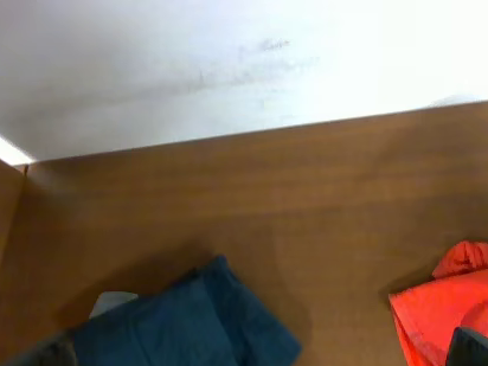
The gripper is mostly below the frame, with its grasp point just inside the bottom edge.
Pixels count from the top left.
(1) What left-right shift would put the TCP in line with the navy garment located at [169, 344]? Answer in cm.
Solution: left 11.4 cm
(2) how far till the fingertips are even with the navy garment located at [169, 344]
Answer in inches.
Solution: 10.7 in
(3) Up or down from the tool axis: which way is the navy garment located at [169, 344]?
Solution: down
